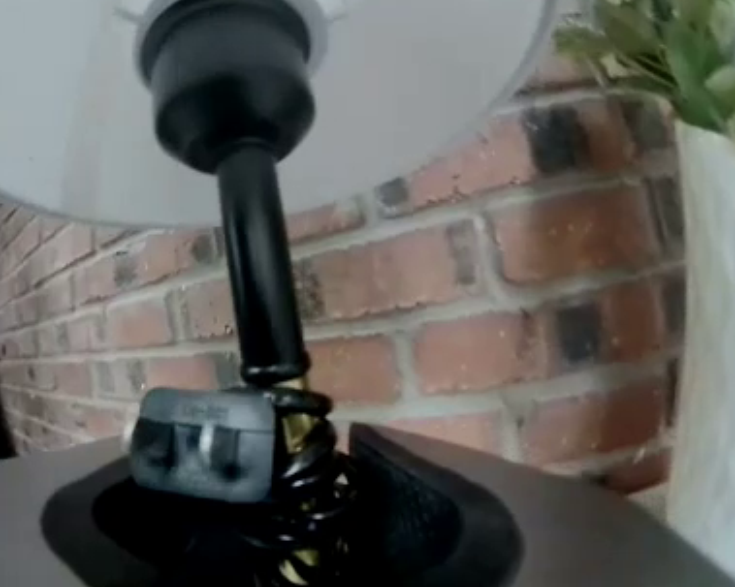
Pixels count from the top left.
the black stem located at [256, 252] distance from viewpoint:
7.5 cm
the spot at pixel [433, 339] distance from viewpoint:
18.5 cm
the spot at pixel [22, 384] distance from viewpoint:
29.5 cm
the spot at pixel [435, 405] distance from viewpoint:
18.6 cm
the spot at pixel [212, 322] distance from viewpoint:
21.0 cm
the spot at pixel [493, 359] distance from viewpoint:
18.0 cm
